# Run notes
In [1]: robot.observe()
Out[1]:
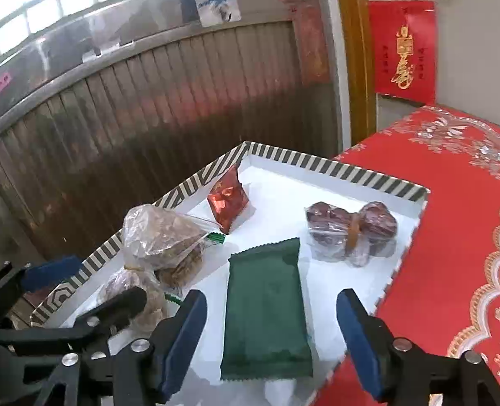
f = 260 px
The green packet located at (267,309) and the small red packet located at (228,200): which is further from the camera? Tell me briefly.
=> The farther one is the small red packet.
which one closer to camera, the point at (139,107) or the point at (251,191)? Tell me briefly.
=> That's the point at (251,191).
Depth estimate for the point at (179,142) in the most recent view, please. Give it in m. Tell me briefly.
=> I'd estimate 0.418 meters.
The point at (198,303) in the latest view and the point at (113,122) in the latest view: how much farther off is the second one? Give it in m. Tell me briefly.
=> by 0.237 meters
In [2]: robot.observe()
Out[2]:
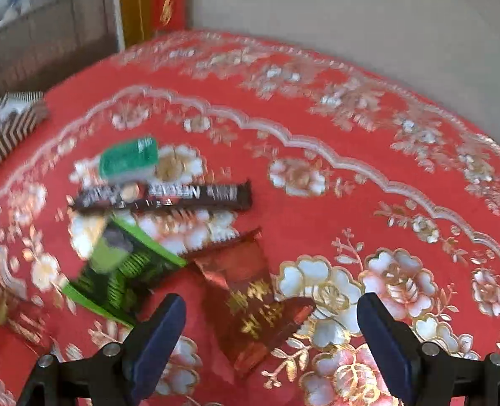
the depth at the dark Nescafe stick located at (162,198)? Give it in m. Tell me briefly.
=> The depth is 0.177 meters.
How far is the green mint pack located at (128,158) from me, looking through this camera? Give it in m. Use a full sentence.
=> The camera is 0.194 meters from the green mint pack located at (128,158).
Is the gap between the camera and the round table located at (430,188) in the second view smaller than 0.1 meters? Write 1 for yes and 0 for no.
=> 0
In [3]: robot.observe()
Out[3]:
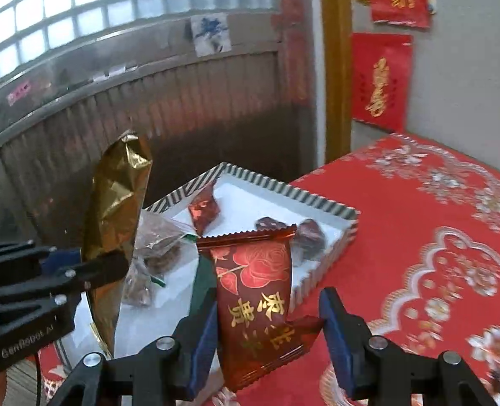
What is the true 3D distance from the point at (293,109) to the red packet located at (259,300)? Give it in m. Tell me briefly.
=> Estimated: 0.610 meters.
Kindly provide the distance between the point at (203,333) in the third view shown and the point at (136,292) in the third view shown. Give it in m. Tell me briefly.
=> Roughly 0.187 meters in a straight line.
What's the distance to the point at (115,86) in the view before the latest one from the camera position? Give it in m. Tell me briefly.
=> 0.326 meters, roughly.
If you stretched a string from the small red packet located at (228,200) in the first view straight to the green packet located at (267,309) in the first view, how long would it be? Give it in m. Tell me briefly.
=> About 0.127 meters, straight-line.
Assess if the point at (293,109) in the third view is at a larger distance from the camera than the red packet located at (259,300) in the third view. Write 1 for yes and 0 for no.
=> 1
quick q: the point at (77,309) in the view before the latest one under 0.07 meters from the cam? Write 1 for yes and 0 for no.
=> 0
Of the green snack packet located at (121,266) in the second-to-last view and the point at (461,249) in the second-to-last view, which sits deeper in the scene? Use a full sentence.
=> The point at (461,249) in the second-to-last view sits farther back.
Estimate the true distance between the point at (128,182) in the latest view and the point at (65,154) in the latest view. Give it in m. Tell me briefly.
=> About 0.332 meters apart.
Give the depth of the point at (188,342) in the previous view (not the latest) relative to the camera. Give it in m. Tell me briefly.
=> Estimated at 0.125 meters.
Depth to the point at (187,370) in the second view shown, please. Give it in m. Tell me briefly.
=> Approximately 0.115 meters.
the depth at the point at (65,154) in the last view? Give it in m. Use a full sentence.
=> The point at (65,154) in the last view sits about 0.358 meters away.
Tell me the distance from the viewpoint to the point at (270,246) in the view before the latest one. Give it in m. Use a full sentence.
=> The camera is 0.166 meters from the point at (270,246) in the view before the latest one.
